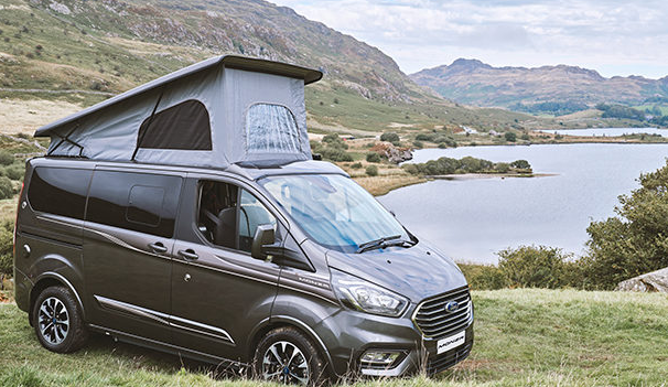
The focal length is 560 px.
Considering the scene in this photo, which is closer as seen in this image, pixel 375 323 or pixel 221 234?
pixel 375 323

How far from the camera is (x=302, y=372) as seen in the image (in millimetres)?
5239

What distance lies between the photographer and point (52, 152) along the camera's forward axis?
8.05m

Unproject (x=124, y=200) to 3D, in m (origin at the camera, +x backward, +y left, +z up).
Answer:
(-6.66, 2.49, -0.08)

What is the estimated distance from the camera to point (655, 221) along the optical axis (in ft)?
61.2

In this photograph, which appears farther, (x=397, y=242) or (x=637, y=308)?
(x=637, y=308)

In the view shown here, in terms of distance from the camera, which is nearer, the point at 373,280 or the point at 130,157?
the point at 373,280

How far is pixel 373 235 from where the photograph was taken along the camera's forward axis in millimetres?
6182

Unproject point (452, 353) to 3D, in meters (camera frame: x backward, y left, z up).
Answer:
(-5.58, -1.18, -1.60)

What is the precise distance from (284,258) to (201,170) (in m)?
1.56

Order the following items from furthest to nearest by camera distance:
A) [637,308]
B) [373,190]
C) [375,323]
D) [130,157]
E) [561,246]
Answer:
[373,190] > [561,246] > [637,308] > [130,157] > [375,323]

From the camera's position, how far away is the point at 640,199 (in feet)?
73.3

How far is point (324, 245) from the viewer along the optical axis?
5.53 meters

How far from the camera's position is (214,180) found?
6.21m

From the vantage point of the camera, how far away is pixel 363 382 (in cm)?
480

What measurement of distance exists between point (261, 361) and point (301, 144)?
12.0 ft

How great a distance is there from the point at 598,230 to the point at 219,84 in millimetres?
19307

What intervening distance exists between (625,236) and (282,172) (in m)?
18.0

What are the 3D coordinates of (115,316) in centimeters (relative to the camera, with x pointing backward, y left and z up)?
(-664, 258, -146)

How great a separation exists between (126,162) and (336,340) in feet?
12.0

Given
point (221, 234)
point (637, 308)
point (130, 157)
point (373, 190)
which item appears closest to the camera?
point (221, 234)

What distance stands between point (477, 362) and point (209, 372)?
347 cm

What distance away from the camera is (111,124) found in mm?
7587
